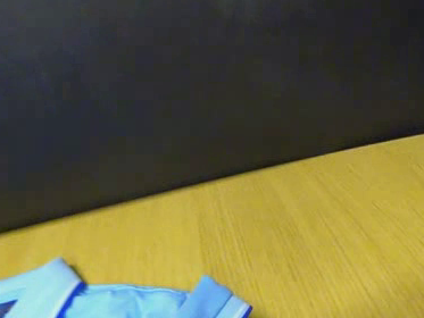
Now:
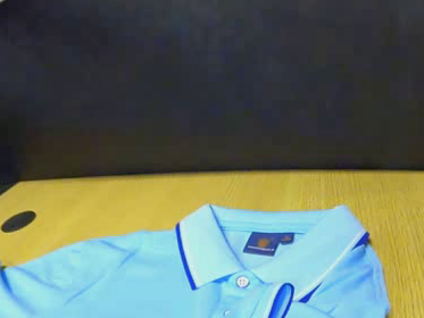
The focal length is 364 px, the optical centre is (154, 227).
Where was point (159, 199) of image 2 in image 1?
out of view
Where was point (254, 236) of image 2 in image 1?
out of view
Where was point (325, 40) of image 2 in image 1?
[11, 84]
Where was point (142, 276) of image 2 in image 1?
out of view
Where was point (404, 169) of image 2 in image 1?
[149, 191]
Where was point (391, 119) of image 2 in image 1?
[111, 146]
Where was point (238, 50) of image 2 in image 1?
out of view
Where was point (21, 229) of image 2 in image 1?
out of view
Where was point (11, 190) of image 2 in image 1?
out of view
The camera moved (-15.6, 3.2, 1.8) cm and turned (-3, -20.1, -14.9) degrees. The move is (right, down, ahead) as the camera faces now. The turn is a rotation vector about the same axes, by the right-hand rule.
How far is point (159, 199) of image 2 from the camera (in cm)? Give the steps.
Match in image 1: out of view, so can't triangulate
Depth: about 45.5 cm
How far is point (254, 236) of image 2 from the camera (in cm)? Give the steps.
Match in image 1: out of view, so can't triangulate
Depth: about 33.8 cm
